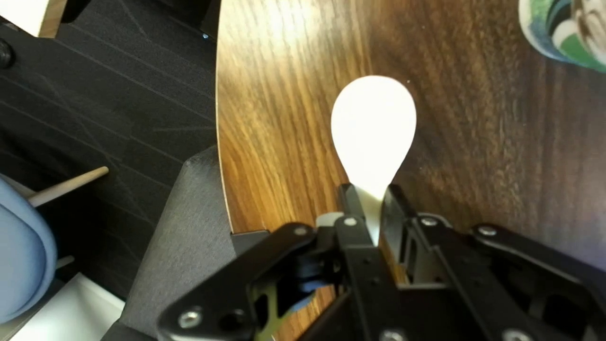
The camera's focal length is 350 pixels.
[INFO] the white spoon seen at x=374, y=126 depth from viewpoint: 17.4 cm.
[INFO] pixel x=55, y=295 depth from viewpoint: 150.2 cm.
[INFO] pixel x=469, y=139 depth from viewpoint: 19.8 cm.
